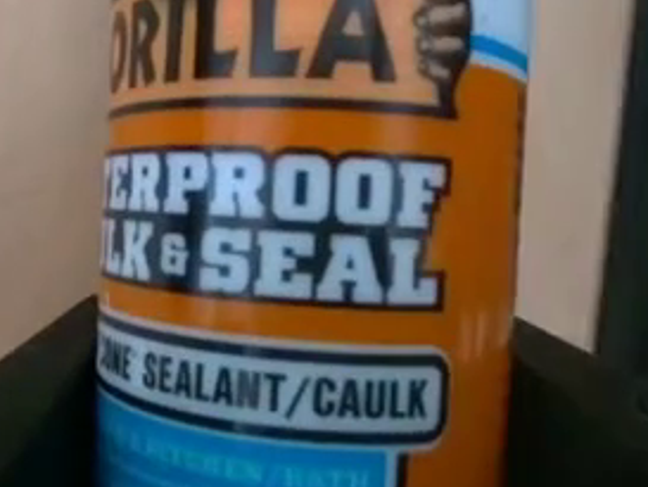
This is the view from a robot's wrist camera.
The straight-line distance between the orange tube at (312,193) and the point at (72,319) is 40 mm.
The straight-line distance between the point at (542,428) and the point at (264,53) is 46 mm.
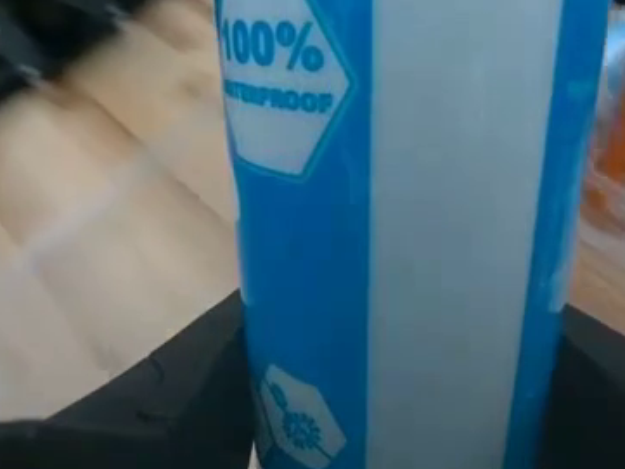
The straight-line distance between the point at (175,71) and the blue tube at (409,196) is 541 mm.
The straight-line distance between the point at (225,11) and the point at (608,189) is 325 mm.
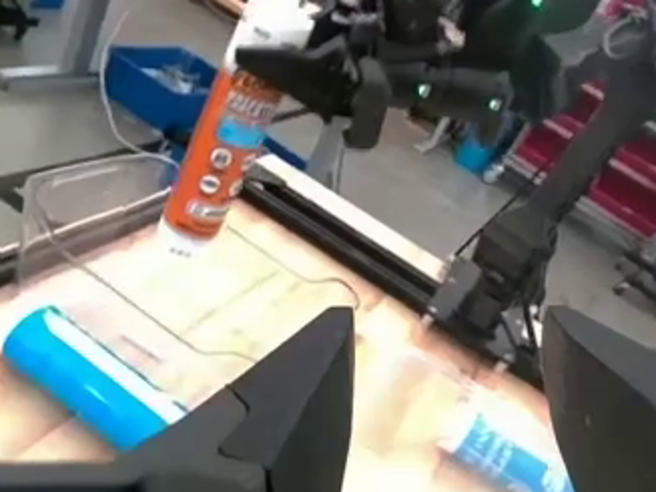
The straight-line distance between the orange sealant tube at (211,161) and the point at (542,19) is 270 mm.
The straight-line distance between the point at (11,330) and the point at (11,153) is 2139 mm.
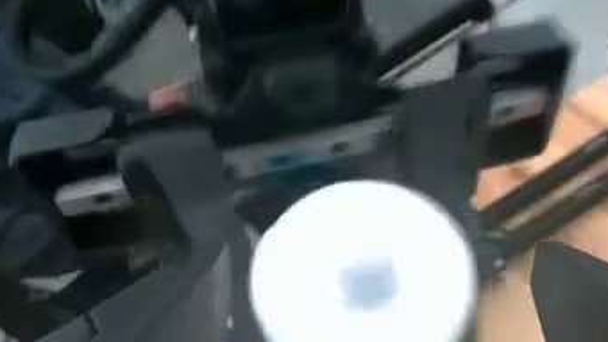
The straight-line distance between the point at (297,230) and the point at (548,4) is 2715 mm.
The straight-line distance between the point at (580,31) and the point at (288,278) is 2449 mm.
